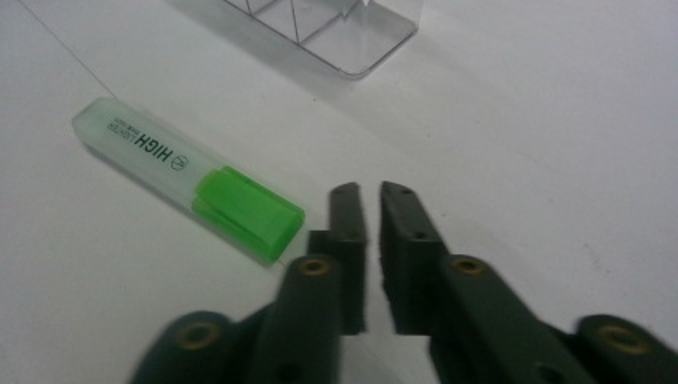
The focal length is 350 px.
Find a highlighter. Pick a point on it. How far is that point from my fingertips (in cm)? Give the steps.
Where the fingertips would meet: at (365, 212), depth: about 11.2 cm
Highlighter: at (192, 181), depth: about 14.2 cm
Ahead = object depth - fingertip depth = 14.2 - 11.2 = 3.0 cm
Right of the fingertips: about -6.8 cm
Down from the fingertips: about -1.1 cm
Distance = sqrt(ahead^2 + right^2 + down^2) = sqrt(3.0^2 + (-6.8)^2 + (-1.1)^2) = 7.5 cm
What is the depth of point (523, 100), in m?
0.17
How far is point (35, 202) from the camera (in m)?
0.16
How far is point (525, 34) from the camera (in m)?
0.20
